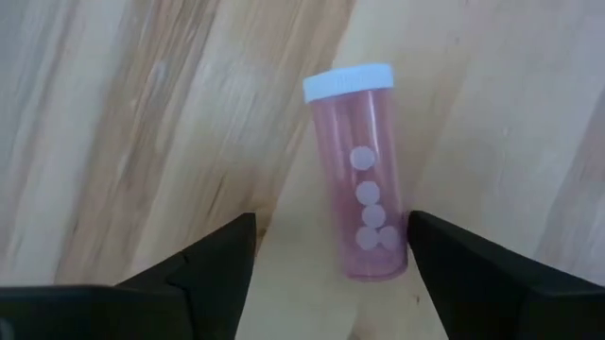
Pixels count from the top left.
How far left/right, up/down and in/out from the fingertips is the pink medicine bottle @ (347, 93)?
Right by 0.003 m / up by 0.046 m / forward by 0.006 m.
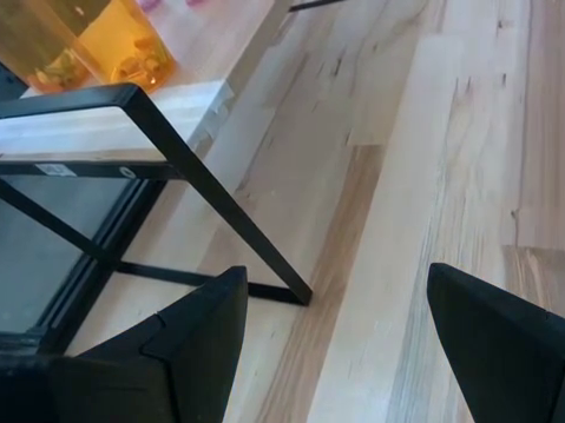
How far left/right, up/down and in/out from the fingertips is the bottle @ (0, 22)?
Left by 0.171 m / up by 0.083 m / forward by 0.127 m.
